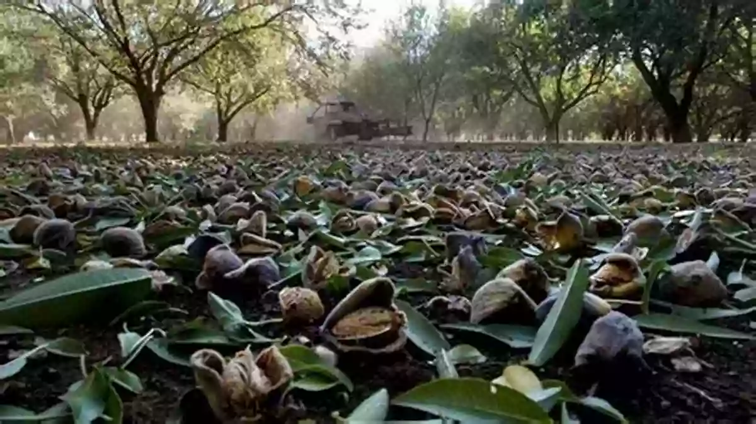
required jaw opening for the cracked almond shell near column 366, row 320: 3.1 centimeters
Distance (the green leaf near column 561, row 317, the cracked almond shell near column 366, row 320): 8.6 centimeters
